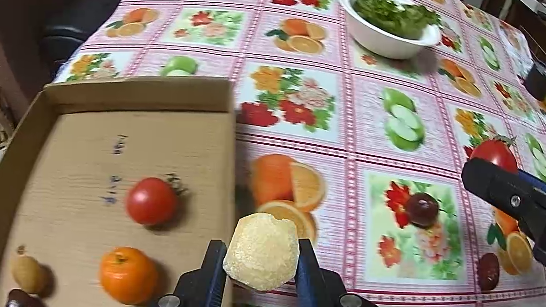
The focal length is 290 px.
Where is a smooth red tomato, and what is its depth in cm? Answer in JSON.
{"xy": [150, 199], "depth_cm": 17.7}
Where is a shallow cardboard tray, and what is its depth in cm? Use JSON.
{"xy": [86, 141], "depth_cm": 23.3}
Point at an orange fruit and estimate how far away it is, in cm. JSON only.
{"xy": [130, 277], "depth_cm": 14.5}
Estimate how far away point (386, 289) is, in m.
0.179
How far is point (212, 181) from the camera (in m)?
0.219
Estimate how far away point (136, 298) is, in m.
0.148
